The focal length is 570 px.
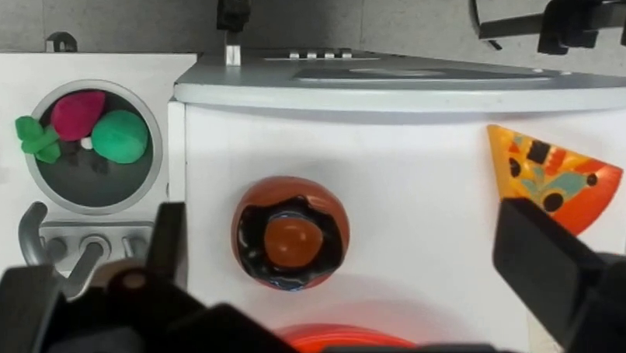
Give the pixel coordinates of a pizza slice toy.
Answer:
(555, 179)

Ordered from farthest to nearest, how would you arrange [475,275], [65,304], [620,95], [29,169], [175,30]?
[175,30] > [29,169] > [475,275] > [620,95] > [65,304]

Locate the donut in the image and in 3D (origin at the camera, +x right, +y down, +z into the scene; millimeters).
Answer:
(293,238), at (-10, 31, 284)

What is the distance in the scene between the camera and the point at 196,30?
3.519 ft

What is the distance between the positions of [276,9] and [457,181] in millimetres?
834

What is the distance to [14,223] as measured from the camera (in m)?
0.663

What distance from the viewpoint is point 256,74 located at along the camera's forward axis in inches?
13.59

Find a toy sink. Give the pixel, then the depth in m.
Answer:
[94,179], 0.691 m

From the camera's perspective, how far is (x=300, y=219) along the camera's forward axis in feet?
0.927

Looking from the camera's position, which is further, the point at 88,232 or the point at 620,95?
the point at 88,232

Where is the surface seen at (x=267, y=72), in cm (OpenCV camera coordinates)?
(-2.8, -6.4, 34.7)

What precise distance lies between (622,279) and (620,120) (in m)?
0.221

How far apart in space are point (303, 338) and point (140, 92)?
433mm

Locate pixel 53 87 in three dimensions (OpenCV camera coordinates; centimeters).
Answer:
(-30.3, -10.4, 63.3)

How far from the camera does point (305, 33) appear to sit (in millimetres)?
1093

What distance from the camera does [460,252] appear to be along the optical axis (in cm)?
32.3

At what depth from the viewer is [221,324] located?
9.3cm

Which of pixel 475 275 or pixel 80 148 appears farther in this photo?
pixel 80 148

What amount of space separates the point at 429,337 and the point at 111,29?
92.0 cm

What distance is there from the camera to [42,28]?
102.6cm
